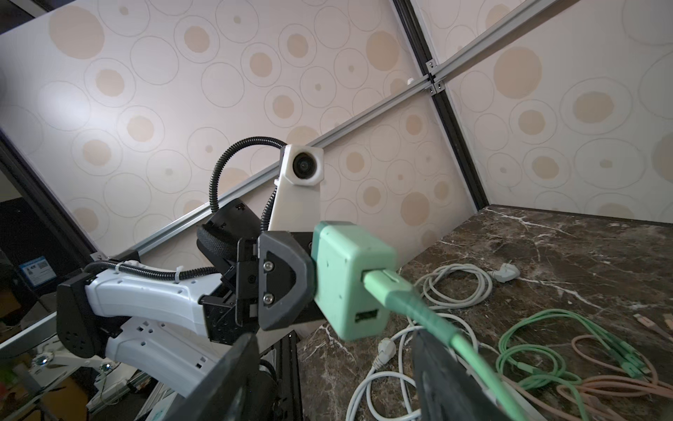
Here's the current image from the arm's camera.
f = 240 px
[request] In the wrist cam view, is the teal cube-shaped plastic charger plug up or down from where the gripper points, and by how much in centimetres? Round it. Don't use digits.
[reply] three centimetres up
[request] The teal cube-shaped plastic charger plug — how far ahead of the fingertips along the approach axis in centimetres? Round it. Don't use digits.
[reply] two centimetres
